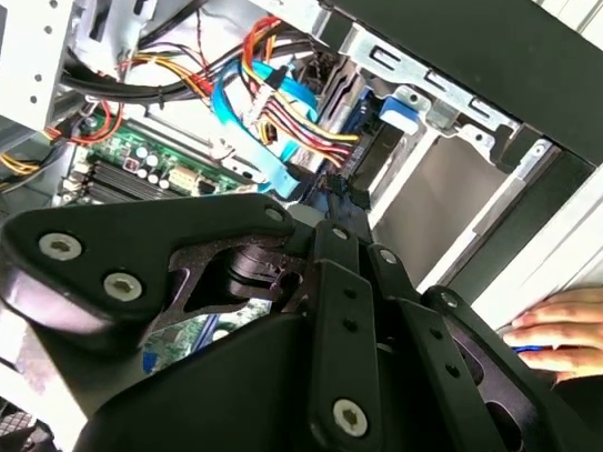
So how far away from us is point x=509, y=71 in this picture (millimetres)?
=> That's 167 millimetres.
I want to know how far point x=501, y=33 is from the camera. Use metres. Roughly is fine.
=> Around 0.16 metres.
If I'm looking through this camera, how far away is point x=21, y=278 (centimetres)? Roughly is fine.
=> It's roughly 7 centimetres from the lens.
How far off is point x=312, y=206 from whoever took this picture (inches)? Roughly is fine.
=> I'd say 6 inches.
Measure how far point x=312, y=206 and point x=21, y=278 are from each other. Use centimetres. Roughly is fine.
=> Best guess: 10 centimetres.
